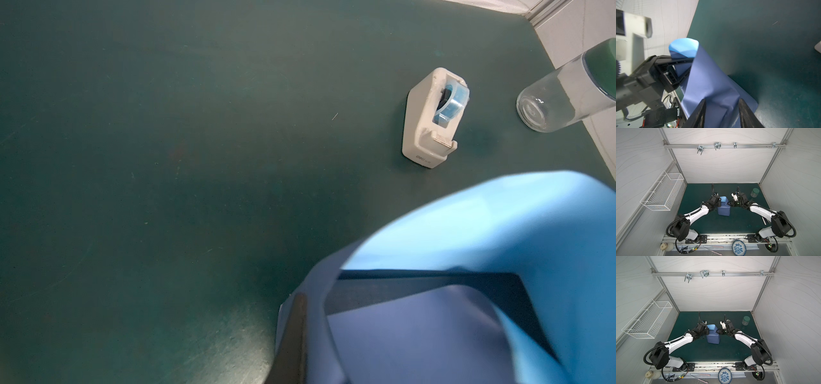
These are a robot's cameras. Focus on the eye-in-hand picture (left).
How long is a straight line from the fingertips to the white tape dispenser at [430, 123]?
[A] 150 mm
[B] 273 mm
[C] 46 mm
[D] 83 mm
B
